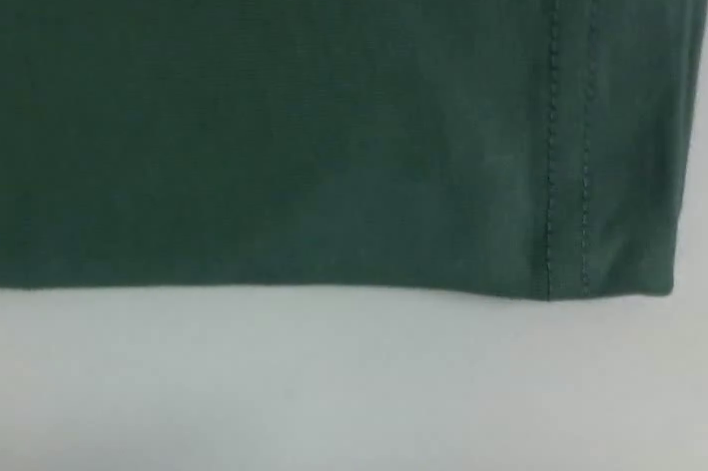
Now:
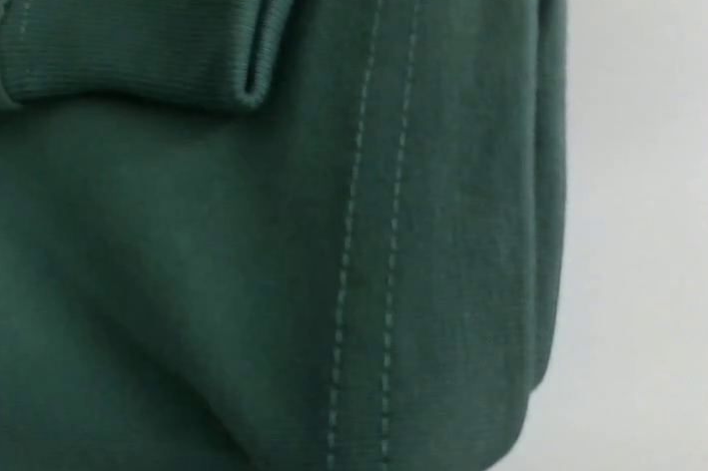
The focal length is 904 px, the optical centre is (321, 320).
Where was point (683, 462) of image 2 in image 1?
out of view
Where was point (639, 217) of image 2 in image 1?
out of view
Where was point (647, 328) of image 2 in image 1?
out of view
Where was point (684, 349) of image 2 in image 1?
out of view
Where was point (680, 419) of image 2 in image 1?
out of view
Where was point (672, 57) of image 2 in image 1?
out of view
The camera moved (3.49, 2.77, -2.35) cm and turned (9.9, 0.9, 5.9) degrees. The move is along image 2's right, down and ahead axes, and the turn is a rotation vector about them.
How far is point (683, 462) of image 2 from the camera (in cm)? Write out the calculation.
In image 1: out of view, so can't triangulate
Depth ≈ 21.1 cm
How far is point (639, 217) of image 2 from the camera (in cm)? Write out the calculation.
In image 1: out of view, so can't triangulate
Depth ≈ 19.9 cm
